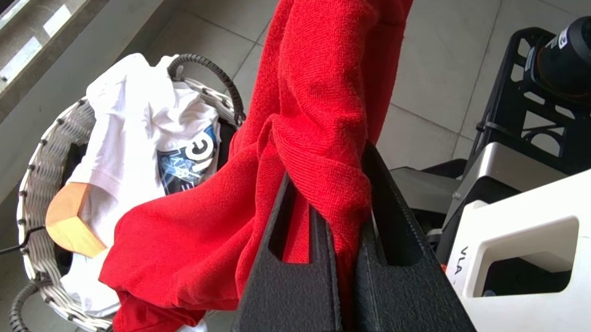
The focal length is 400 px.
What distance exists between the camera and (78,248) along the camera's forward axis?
54.5cm

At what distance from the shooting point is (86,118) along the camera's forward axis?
24.85 inches

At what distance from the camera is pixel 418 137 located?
3.489ft

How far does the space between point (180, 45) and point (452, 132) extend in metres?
0.771

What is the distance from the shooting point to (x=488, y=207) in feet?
1.450

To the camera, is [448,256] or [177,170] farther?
[177,170]

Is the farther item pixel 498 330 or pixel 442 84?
pixel 442 84

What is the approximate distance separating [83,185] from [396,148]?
2.435ft

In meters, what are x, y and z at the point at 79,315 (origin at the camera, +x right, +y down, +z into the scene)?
(-0.286, 0.198, 0.530)

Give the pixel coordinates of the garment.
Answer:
(328, 58)

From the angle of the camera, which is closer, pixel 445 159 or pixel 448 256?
pixel 448 256

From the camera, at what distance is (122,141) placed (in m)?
0.610

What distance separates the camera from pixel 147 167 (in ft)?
1.931

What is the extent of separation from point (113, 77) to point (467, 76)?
96.0 centimetres

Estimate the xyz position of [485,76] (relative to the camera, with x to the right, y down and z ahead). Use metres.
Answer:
(0.560, -0.263, 1.166)

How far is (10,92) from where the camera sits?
685 millimetres

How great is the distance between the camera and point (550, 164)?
0.529m

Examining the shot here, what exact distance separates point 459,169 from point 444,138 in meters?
0.319
